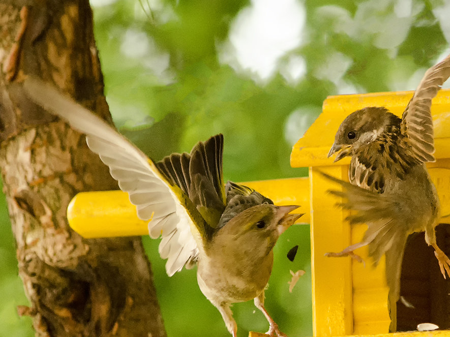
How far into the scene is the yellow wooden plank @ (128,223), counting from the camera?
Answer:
52.1 centimeters
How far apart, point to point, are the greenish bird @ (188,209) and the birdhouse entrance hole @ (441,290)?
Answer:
14.7 centimeters
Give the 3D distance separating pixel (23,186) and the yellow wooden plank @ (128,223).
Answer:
9.3 centimeters
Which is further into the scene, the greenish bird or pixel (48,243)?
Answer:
pixel (48,243)
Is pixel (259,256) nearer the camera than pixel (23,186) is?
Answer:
yep
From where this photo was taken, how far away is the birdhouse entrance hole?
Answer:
51.2 centimeters
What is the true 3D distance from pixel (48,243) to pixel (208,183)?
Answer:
12.2 centimeters
